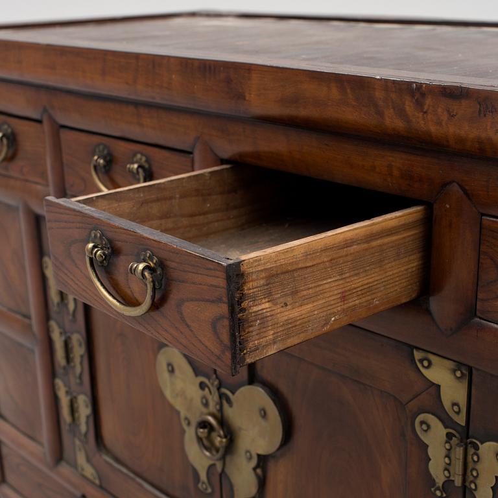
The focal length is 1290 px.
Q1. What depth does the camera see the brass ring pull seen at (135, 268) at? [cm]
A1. 85.5 cm.

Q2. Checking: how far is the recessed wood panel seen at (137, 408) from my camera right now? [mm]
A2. 1210 mm.

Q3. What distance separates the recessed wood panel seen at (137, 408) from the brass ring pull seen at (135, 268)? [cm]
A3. 38.1 cm.

